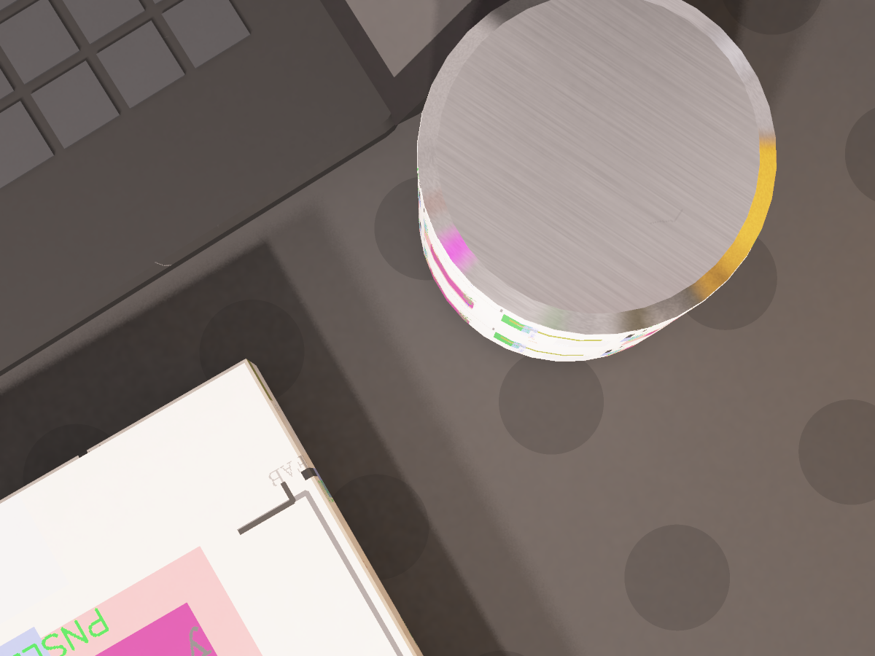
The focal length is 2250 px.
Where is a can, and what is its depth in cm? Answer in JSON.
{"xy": [590, 172], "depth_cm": 45.9}
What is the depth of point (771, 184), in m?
0.462
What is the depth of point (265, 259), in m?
0.568
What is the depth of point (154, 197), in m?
0.556
